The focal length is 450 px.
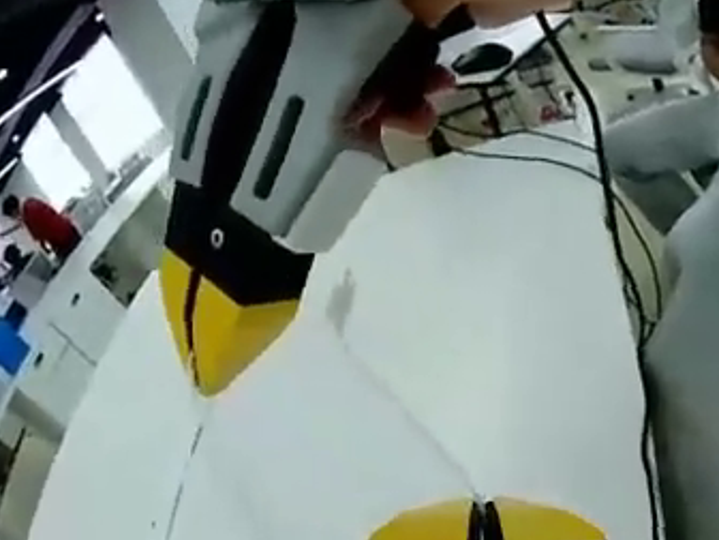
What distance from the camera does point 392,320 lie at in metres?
0.55

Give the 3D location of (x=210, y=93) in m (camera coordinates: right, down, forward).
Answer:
(-0.049, -0.054, 0.130)

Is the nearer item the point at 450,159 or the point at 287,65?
the point at 287,65

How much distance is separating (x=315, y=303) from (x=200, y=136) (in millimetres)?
548

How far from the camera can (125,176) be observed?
4716mm

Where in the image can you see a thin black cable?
(606, 181)

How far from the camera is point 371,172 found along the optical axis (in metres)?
0.12

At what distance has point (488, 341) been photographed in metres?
0.45

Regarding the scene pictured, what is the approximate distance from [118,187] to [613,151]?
4930 millimetres

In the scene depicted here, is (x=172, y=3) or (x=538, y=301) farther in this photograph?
(x=172, y=3)

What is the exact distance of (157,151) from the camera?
482.3 cm

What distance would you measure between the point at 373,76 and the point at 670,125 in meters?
1.01

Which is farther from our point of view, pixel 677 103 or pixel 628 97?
pixel 628 97

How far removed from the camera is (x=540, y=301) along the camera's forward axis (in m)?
0.45

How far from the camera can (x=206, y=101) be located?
133 mm

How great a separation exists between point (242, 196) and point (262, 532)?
433 mm

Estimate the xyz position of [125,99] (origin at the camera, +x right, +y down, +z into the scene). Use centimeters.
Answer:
(-290.5, -196.0, 460.4)

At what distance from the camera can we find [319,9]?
102mm
